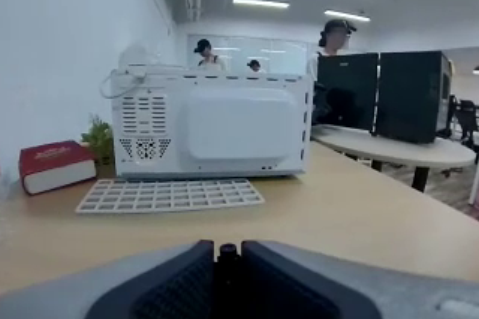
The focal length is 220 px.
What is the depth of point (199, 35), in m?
5.436
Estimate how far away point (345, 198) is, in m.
0.455
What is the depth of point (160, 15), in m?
3.205
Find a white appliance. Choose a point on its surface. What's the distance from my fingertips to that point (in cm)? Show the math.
Where the fingertips would meet: pixel (241, 234), depth ~ 11.0 cm
White appliance: pixel (181, 122), depth ~ 48.0 cm
Forward = object depth - fingertip depth = 48.0 - 11.0 = 37.0 cm
Right of the fingertips ~ -10.4 cm
Down from the fingertips ~ -7.4 cm
Straight-line distance = sqrt(forward**2 + right**2 + down**2) = sqrt(37.0**2 + (-10.4)**2 + (-7.4)**2) = 39.1 cm
